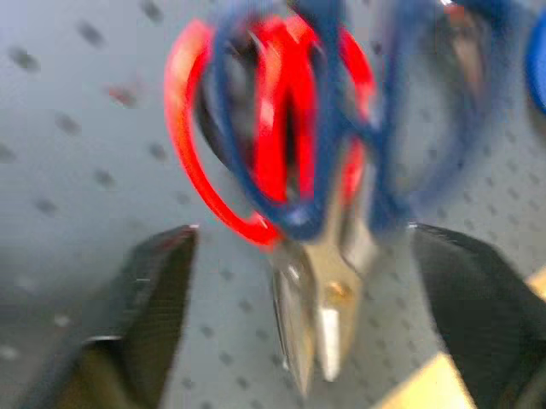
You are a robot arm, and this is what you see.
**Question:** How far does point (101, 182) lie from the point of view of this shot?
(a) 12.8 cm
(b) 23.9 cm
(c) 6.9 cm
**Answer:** (a) 12.8 cm

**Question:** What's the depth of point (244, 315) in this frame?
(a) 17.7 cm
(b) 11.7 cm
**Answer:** (a) 17.7 cm

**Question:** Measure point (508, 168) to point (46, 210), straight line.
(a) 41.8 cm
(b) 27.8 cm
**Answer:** (b) 27.8 cm

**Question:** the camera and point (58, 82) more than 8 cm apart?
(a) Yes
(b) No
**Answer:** (a) Yes

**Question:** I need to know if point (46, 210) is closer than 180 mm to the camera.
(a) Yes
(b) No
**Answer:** (a) Yes

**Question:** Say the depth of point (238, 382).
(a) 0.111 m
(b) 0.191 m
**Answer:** (b) 0.191 m

